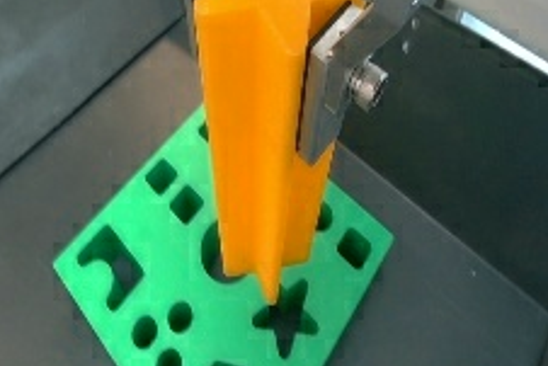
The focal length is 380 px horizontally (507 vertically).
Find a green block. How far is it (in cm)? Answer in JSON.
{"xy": [377, 243], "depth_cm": 35.5}
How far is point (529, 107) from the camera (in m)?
0.290
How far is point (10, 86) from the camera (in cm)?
47.2
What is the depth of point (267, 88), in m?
0.131
